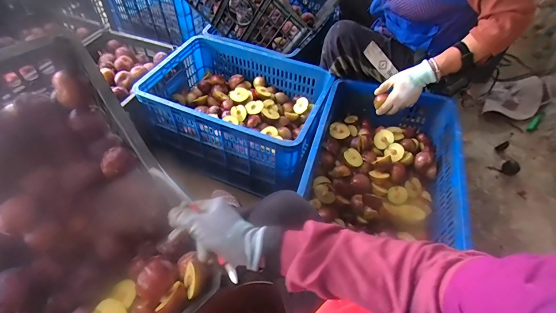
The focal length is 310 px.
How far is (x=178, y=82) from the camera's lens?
112.1 cm

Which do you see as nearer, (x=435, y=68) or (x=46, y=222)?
(x=46, y=222)

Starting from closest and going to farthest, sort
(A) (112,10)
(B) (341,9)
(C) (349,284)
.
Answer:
(C) (349,284)
(B) (341,9)
(A) (112,10)

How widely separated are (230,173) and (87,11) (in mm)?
1085

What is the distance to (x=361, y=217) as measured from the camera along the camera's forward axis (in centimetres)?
85.2

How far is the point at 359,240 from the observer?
0.37 meters

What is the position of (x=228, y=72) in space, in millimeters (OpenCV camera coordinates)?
(-186, -317, 1162)

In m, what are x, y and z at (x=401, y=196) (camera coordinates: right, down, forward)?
(0.336, 0.110, 0.835)

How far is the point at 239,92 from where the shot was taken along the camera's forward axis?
1026 millimetres

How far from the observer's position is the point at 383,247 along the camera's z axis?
360mm

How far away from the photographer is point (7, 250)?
1.621ft

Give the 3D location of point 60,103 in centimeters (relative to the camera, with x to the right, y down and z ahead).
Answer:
(-36.3, -8.8, 51.3)

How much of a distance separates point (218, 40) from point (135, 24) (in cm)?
75.7

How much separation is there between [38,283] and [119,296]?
0.13 metres

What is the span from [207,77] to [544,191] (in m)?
1.21

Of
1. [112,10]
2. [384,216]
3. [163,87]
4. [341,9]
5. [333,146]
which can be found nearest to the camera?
[384,216]

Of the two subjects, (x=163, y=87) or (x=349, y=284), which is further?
(x=163, y=87)

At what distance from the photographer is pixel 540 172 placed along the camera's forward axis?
3.517 feet

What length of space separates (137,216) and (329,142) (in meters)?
0.57

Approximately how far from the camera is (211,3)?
1.10 m

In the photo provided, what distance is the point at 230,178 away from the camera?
1058 mm

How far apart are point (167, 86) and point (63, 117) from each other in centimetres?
58.7

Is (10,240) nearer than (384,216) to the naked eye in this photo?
Yes
